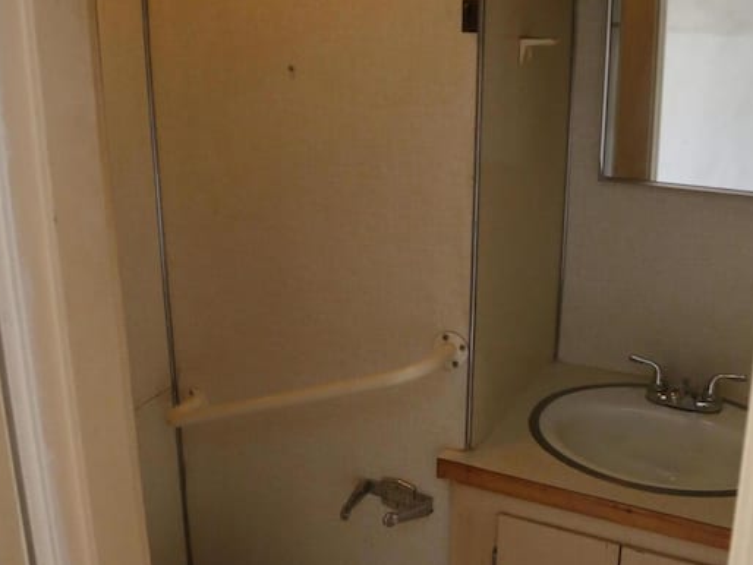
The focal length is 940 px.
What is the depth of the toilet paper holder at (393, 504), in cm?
188.5
